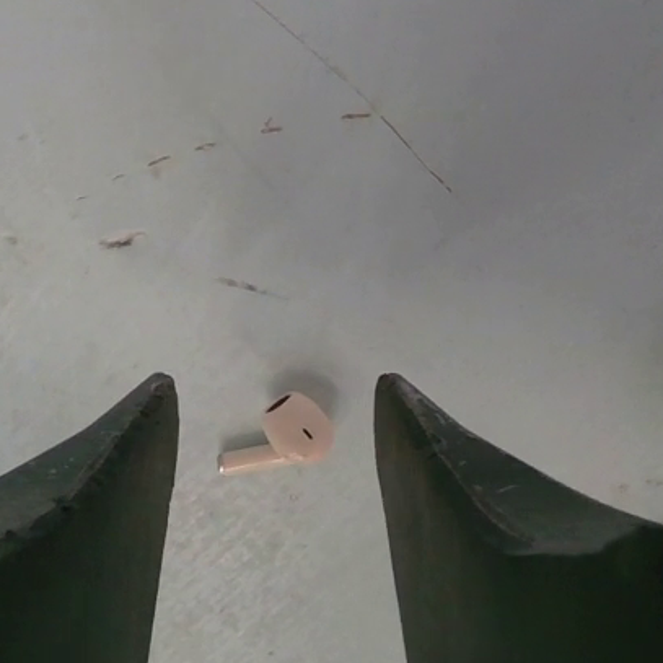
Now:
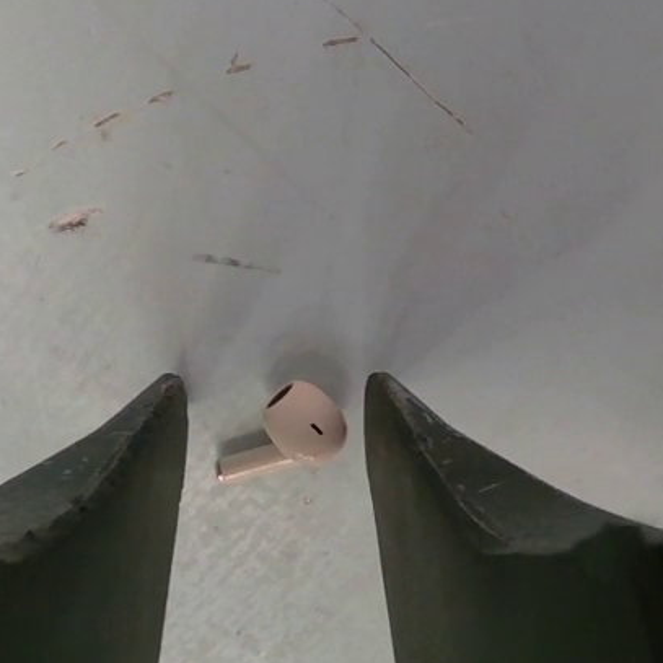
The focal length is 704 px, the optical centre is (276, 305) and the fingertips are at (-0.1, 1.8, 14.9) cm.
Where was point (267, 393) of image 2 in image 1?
[268, 400]
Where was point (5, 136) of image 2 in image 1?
[73, 166]
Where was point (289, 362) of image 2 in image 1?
[288, 375]
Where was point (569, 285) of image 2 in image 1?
[529, 333]
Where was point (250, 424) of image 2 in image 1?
[251, 425]
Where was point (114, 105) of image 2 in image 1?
[166, 149]
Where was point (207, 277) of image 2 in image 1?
[227, 298]
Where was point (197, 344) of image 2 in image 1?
[212, 353]
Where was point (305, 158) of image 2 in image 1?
[318, 207]
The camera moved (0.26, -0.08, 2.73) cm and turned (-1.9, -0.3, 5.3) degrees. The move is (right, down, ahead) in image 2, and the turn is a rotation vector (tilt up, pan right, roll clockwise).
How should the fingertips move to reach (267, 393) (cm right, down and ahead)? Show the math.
Match in image 1: (268, 400)
Lens distortion: small
Without the rotation = (268, 400) rotated by (1.9, 0.3, -5.3) degrees = (279, 377)
Disparity in y = 377 − 393 = -16 px
Pixels from centre = 377 − 305 = 72 px
Depth = (focal length × move down − pixels from centre × move ahead) ÷ disparity = (704 × (-0.08) − 72 × 2.73) ÷ (-16) = (-56.32 − 196.56) ÷ (-16) = -252.88 ÷ (-16) = 15.8 cm
Right of the camera = (x − centre x) × depth ÷ focal length = (267 − 276) × 15.8 ÷ 704 = -0.2 cm
Down from the camera = (y − centre y) × depth ÷ focal length = (393 − 305) × 15.8 ÷ 704 = 2.0 cm
From the fingertips = (right, down, depth) − fingertips = (-0.2, 2.0, 15.8) − (-0.1, 1.8, 14.9) = (-0.1, 0.2, 0.9) cm
Between the fingers? yes
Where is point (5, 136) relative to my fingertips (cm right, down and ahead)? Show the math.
Match in image 1: (73, 166)
Lens distortion: small
Without the rotation = (73, 166) rotated by (1.9, 0.3, -5.3) degrees = (63, 161)
Disparity in x = 63 − 5 = 58 px
Pixels from centre = 63 − 276 = -213 px
Depth = (focal length × move right − pixels from centre × move ahead) ÷ disparity = (704 × 0.26 − (-213) × 2.73) ÷ 58 = (183.04 − (-581.49)) ÷ 58 = 764.53 ÷ 58 = 13.2 cm
Right of the camera = (x − centre x) × depth ÷ focal length = (5 − 276) × 13.2 ÷ 704 = -5.1 cm
Down from the camera = (y − centre y) × depth ÷ focal length = (136 − 305) × 13.2 ÷ 704 = -3.2 cm
From the fingertips = (right, down, depth) − fingertips = (-5.1, -3.2, 13.2) − (-0.1, 1.8, 14.9) = (-5.0, -5.0, -1.7) cm
Between the fingers? no
